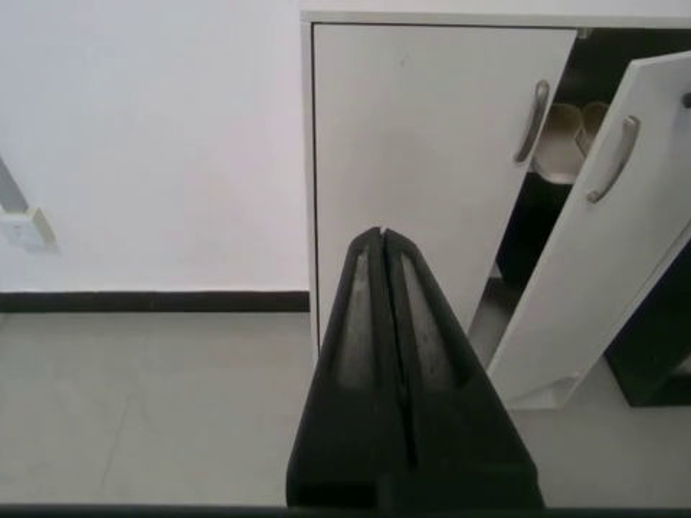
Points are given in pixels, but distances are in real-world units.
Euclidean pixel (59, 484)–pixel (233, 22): 85 centimeters
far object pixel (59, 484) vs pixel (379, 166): pixel (59, 484)
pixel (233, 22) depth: 68 centimeters
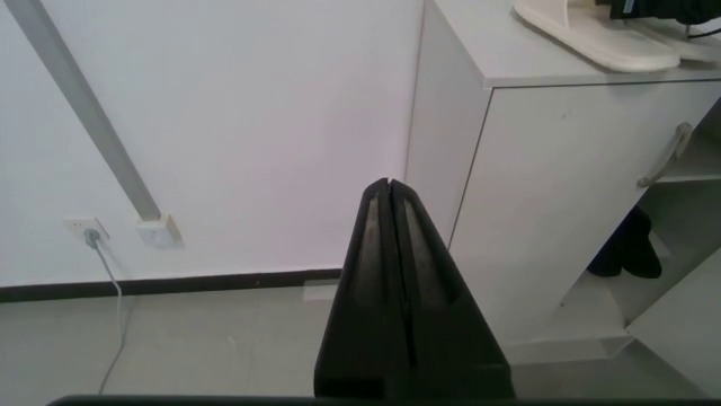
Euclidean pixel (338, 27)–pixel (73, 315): 103 centimeters
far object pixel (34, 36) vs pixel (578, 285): pixel (578, 285)
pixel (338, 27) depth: 57 centimeters
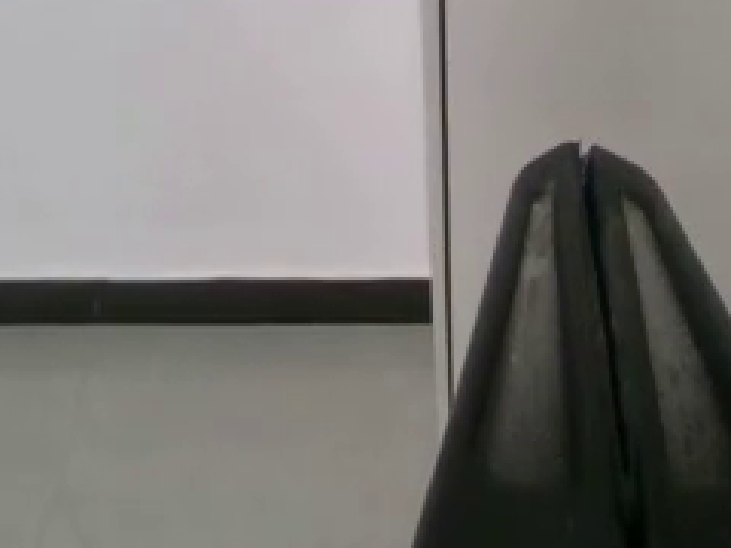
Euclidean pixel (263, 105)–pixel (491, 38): 44 centimeters
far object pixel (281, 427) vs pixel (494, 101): pixel (281, 427)
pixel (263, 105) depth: 92 centimeters
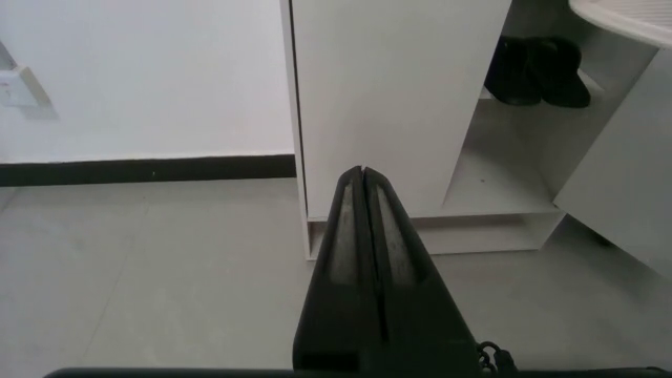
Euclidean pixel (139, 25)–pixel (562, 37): 74 centimeters
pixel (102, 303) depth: 66 centimeters
